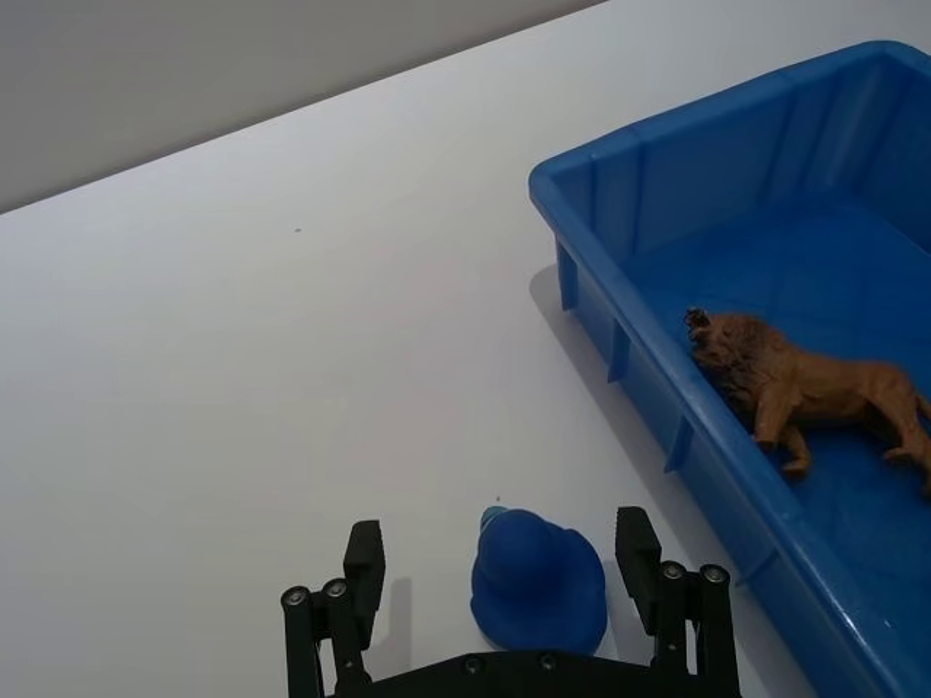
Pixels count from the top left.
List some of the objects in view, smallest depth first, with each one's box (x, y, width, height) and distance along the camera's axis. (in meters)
1. blue rubber duck: [471, 506, 136, 148], 0.168 m
2. brown lion figurine: [685, 308, 246, 189], 0.200 m
3. blue plastic bin: [530, 42, 401, 656], 0.290 m

